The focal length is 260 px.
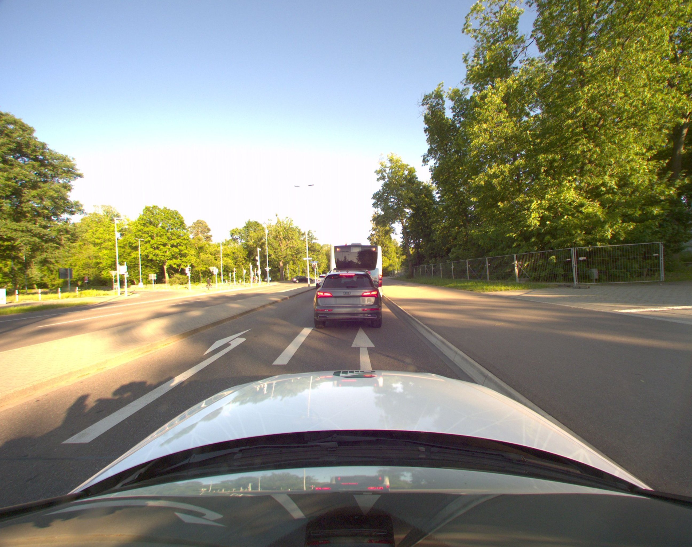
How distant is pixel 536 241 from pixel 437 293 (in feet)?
25.3

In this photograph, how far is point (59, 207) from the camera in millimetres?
27182

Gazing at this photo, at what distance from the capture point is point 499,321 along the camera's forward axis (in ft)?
21.2

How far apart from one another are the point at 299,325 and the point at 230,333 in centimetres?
186

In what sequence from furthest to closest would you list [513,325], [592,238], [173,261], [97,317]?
1. [173,261]
2. [592,238]
3. [97,317]
4. [513,325]

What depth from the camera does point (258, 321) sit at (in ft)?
28.2

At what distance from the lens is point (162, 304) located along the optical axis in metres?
15.2

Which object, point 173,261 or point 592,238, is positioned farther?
point 173,261

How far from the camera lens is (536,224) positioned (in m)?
16.2

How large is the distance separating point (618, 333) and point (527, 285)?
35.9ft

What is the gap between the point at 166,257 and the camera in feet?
216

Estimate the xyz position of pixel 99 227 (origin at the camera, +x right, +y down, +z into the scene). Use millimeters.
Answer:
(-69619, -11998, 71771)

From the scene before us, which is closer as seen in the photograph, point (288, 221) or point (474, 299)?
point (474, 299)

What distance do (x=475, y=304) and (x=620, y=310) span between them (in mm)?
3765

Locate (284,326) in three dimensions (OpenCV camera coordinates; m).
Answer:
(-1.92, 1.57, 7.53)

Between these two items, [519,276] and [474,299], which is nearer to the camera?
[474,299]

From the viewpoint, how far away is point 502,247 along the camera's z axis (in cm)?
2035

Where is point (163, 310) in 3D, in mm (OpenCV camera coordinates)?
(-8853, 1775, 12224)

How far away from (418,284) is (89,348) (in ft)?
74.9

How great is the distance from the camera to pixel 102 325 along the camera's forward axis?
8.36m

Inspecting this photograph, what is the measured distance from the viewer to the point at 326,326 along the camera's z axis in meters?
6.76

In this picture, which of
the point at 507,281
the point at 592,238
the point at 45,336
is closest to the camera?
the point at 45,336

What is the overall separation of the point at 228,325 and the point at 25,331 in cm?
613
